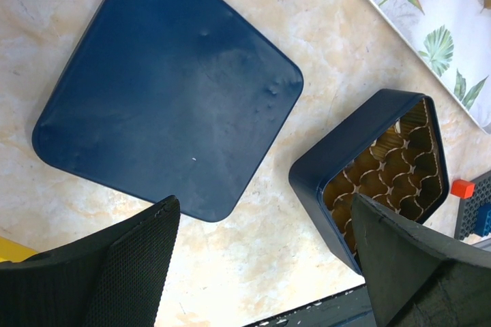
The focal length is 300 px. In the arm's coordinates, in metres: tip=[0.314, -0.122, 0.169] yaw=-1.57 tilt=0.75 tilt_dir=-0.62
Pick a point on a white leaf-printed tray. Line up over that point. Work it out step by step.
White leaf-printed tray: pixel (452, 30)
Going straight down, the gripper lands at: (189, 145)
Offset right in the picture ≈ 0.363 m
Offset up in the picture ≈ 0.125 m
Picture right, in the arm's axes = (cos(yaw), sin(yaw)) = (cos(-1.57), sin(-1.57)) = (0.001, -1.000)
Picture up, in the arm's axes = (-sin(yaw), cos(yaw)) = (1.000, 0.001)
Move = offset right * picture right + offset up * picture up = 0.363 * (0.001, -1.000) + 0.125 * (1.000, 0.001) = (0.125, -0.363) m
Goal = tip + move = (0.314, -0.122) + (0.125, -0.363) = (0.439, -0.485) m
Length of the move = sqrt(0.125^2 + (-0.363)^2) = 0.384 m
Lined up before moving (within 0.02 m)? 0.384 >= 0.02, so no
